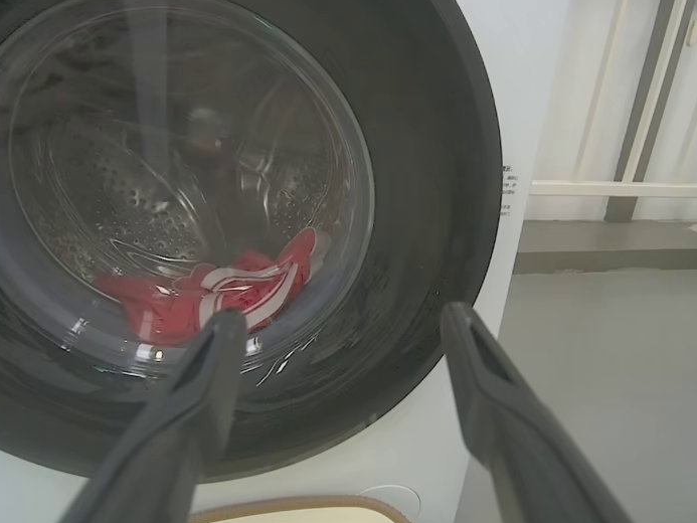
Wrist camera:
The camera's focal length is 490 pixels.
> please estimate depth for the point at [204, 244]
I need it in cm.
Looks like 49.9cm.
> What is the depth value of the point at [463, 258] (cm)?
That's 39.2cm.
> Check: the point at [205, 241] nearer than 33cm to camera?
Nope
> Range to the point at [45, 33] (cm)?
31.8cm.
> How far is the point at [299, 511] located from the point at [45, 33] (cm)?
48.7cm or so.
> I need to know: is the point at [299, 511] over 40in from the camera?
Nope
